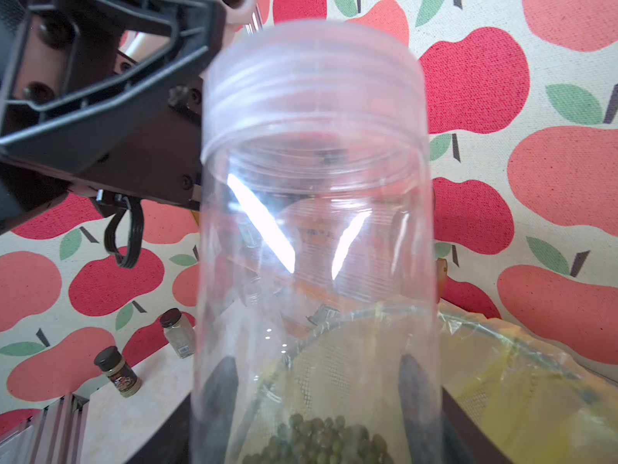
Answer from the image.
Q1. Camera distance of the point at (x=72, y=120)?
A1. 61 mm

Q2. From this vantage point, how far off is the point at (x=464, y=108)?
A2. 394 mm

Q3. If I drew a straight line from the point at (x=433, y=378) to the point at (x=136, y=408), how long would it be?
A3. 692 mm

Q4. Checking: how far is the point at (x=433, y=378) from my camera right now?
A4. 67 mm

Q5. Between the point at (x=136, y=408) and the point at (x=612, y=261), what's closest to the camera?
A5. the point at (x=612, y=261)

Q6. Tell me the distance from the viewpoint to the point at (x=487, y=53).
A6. 343 mm

